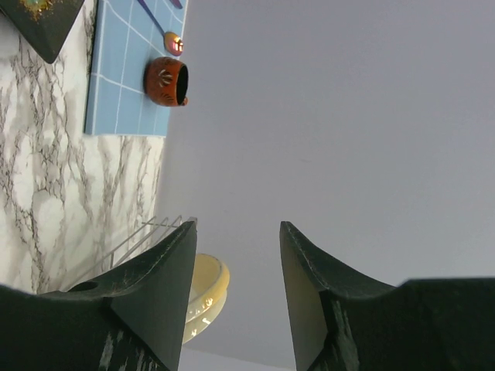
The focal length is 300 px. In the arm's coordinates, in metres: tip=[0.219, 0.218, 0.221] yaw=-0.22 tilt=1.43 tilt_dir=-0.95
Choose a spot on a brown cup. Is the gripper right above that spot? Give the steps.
Brown cup: pixel (165, 75)
Where the gripper would land: left of the image
Error right in the image ≈ 0.167 m
Error up in the image ≈ -0.348 m
Image right, in the arm's axes = (cos(yaw), sin(yaw)) = (cos(-0.22), sin(-0.22)) = (0.976, -0.218)
Image up, in the arm's axes = (-sin(yaw), cos(yaw)) = (0.218, 0.976)
Move = error right × image right + error up × image up = 0.167 × (0.976, -0.218) + (-0.348) × (0.218, 0.976) = (0.087, -0.376) m
Target = tip + move = (0.219, 0.218) + (0.087, -0.376) = (0.306, -0.158) m
Distance to move = √(0.087² + (-0.376)²) = 0.386 m
Lined up (within 0.02 m)? 0.386 ≥ 0.02, so no
